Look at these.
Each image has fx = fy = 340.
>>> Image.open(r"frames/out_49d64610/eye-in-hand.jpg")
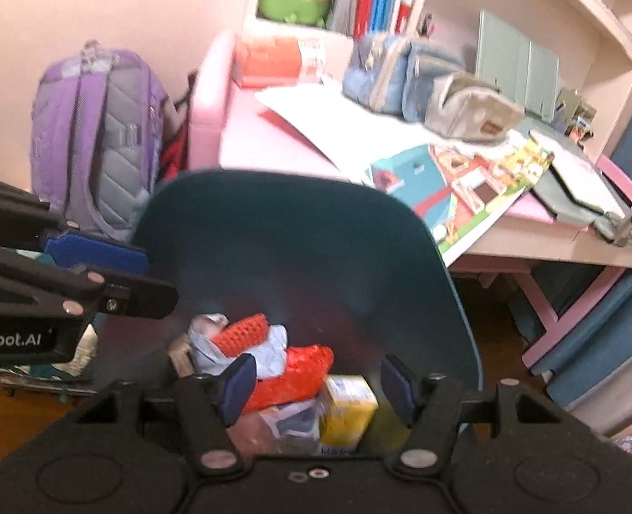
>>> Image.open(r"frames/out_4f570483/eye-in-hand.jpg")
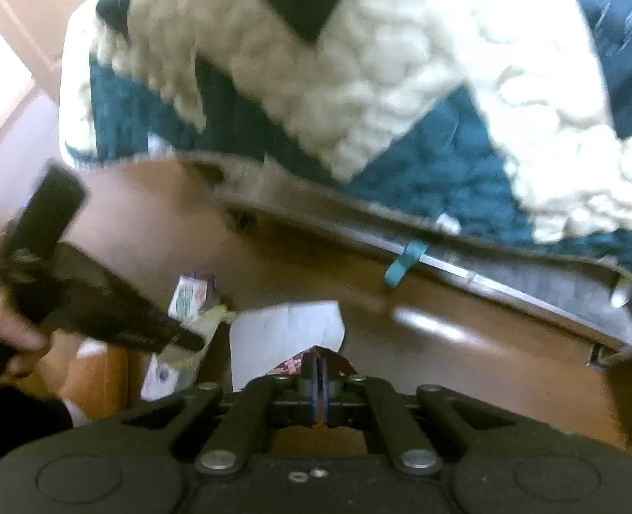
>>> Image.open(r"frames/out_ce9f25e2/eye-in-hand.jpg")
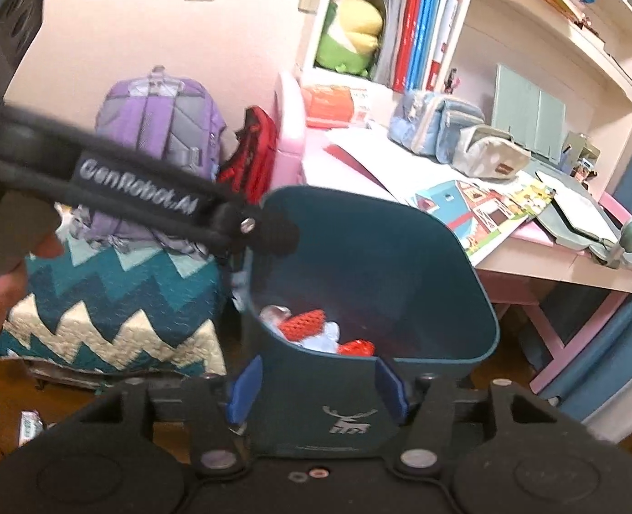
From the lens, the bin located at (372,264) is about 43.0 cm away.
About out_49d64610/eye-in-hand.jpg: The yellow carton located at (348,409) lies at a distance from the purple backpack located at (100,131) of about 68.8 cm.
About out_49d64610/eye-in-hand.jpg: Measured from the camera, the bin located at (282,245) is 31.8 cm away.
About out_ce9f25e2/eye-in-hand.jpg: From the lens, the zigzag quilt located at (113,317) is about 58.1 cm away.
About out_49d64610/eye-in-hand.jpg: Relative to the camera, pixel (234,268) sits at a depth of 33.3 cm.
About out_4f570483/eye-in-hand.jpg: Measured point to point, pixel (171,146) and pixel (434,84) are 25.8 cm apart.
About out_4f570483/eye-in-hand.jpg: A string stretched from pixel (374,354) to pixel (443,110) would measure 31.5 cm.
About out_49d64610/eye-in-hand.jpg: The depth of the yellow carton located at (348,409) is 29.4 cm.
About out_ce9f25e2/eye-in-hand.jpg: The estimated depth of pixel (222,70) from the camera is 76.6 cm.
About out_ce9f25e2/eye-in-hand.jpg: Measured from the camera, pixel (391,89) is 65.3 cm away.
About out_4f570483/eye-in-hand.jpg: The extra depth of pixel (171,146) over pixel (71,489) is 26.4 cm.
